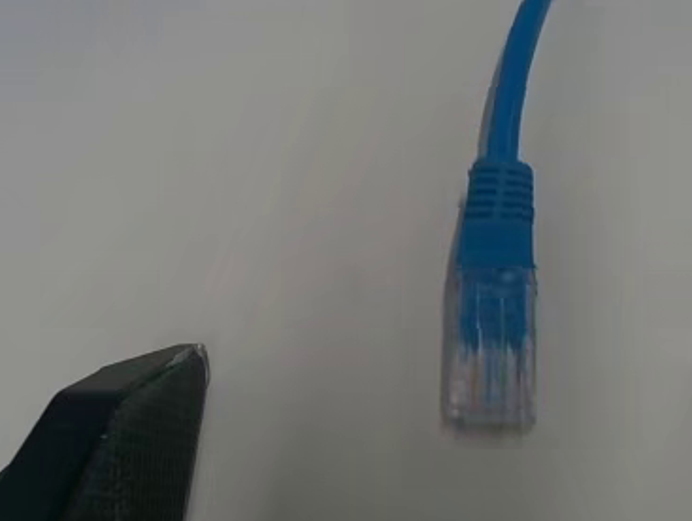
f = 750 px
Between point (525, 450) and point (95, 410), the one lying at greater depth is point (525, 450).
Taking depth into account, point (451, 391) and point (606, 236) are 3.6 cm apart.
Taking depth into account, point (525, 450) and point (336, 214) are 4.7 cm apart.
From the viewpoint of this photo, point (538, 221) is 11.6 cm away.
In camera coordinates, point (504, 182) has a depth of 11.1 cm.
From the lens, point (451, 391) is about 10.1 cm away.
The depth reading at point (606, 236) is 11.3 cm.
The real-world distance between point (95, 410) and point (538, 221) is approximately 7.3 cm.
